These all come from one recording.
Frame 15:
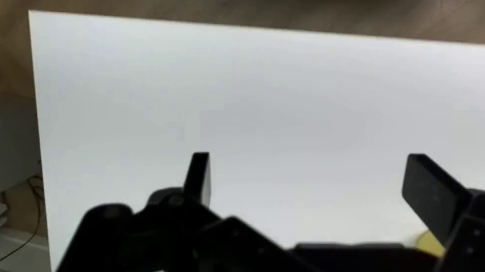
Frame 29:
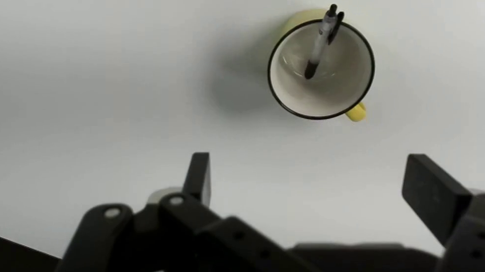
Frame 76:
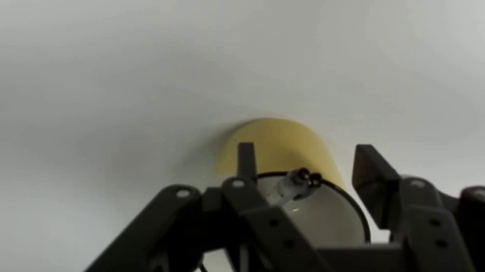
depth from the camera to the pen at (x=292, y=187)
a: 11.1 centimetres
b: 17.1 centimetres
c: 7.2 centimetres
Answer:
b: 17.1 centimetres
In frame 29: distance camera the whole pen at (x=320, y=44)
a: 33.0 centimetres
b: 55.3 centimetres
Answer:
a: 33.0 centimetres
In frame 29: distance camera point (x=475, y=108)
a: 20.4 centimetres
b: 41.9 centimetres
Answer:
b: 41.9 centimetres
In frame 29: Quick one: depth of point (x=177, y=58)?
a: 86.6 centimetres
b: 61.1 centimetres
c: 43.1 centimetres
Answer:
c: 43.1 centimetres
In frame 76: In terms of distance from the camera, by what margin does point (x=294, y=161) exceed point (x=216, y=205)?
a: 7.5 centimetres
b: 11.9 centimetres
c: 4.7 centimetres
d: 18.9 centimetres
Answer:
a: 7.5 centimetres
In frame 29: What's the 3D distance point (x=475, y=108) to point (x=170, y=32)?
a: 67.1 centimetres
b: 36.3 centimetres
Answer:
b: 36.3 centimetres
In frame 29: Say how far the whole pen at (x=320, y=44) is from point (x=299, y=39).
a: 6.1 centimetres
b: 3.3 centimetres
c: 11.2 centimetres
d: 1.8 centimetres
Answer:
a: 6.1 centimetres
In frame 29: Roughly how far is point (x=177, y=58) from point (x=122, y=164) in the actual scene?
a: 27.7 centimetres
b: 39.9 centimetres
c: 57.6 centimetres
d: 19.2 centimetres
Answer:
d: 19.2 centimetres
